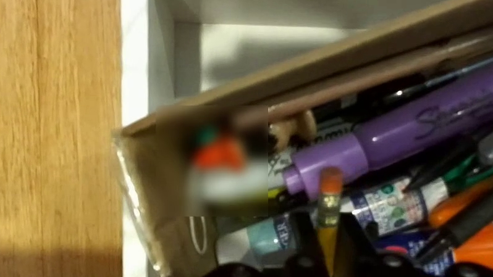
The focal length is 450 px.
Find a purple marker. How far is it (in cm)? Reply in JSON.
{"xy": [461, 107], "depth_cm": 15.1}
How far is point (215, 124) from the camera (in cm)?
15.3
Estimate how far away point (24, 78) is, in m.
0.65
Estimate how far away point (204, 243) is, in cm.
17.0
